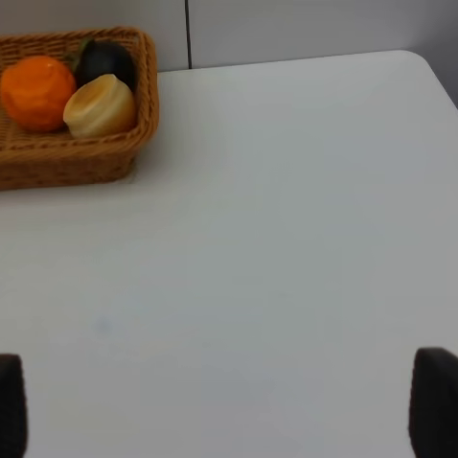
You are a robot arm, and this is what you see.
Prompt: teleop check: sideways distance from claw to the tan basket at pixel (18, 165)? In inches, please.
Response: 6.2 inches left

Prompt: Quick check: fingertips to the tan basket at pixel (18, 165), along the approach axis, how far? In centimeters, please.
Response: 38.2 centimeters

